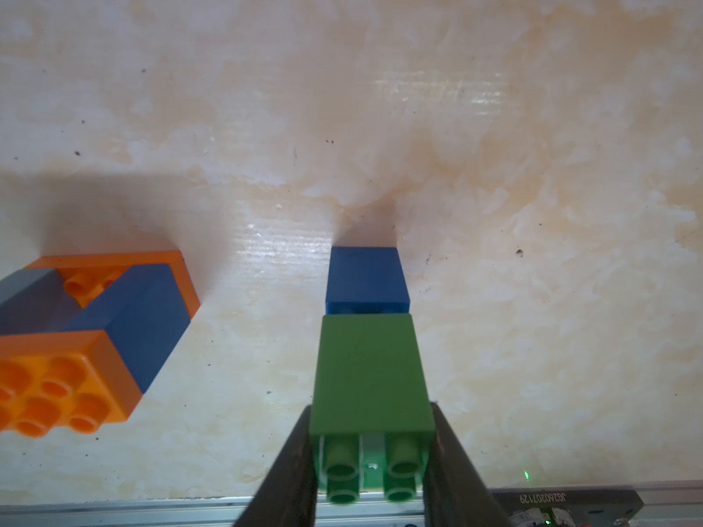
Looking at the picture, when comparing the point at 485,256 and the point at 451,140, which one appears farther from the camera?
the point at 485,256

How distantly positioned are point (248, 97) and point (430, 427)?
11.7 cm

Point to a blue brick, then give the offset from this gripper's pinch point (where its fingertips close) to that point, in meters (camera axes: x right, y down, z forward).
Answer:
(366, 279), offset (0.000, -0.042, 0.021)

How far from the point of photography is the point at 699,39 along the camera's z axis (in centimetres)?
10.1

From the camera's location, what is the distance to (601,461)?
0.808ft

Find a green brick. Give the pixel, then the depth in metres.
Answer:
(370, 365), 0.076 metres

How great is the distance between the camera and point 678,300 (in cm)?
16.2

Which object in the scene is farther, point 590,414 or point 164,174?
point 590,414

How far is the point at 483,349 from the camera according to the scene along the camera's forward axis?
0.18 metres

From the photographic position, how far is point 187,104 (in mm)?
112

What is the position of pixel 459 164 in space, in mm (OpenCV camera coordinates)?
(47, -40, 123)

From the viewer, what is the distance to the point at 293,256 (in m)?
0.14

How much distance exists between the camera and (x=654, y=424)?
221 mm

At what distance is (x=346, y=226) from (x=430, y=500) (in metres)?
0.10

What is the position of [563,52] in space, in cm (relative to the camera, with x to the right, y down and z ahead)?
(7.9, -7.3, 10.3)

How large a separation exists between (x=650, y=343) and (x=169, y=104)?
285 mm

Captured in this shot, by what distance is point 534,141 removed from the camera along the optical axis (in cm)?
11.9

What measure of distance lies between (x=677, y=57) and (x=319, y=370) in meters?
0.17
